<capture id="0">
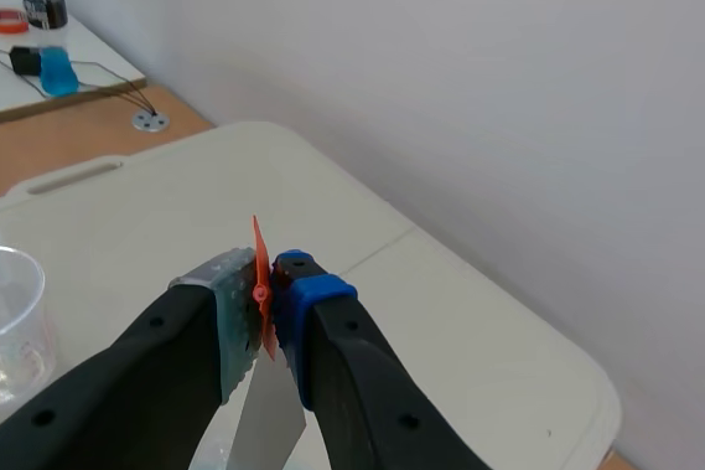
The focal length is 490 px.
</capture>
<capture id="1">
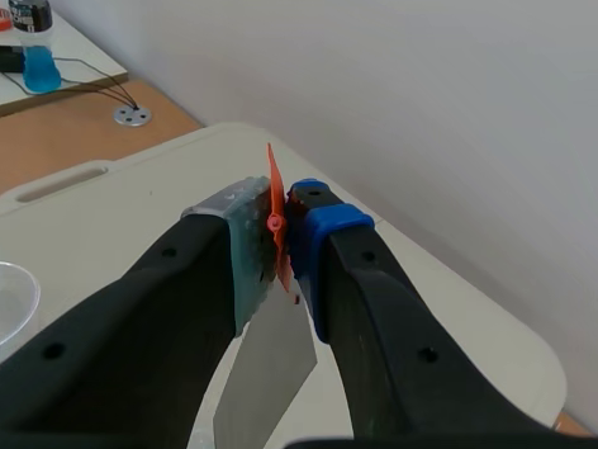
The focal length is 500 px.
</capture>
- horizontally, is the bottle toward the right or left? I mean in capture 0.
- left
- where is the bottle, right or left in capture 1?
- left
